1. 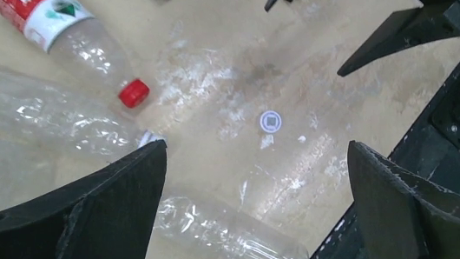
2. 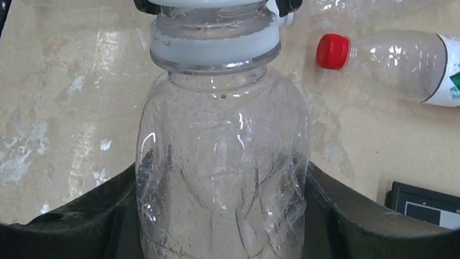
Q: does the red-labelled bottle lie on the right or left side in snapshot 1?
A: Left
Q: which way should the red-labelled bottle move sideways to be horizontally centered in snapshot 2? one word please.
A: Left
